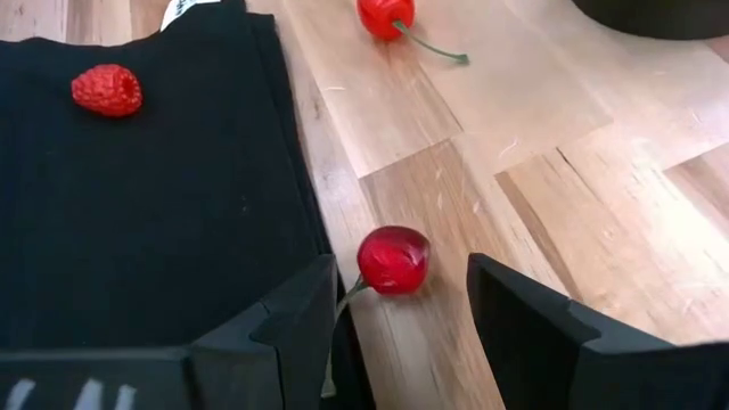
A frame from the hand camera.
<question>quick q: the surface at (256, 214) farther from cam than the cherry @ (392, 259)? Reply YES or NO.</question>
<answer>YES</answer>
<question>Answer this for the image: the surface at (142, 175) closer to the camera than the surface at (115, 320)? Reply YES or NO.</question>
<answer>NO</answer>
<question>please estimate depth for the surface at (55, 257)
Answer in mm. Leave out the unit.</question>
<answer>138</answer>
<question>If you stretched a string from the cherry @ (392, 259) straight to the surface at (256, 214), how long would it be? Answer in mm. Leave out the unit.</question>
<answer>54</answer>
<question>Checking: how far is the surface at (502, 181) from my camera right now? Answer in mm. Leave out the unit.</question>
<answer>127</answer>
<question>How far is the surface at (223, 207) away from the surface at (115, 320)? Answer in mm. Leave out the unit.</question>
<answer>50</answer>
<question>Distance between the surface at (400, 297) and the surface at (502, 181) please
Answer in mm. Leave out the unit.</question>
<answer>53</answer>
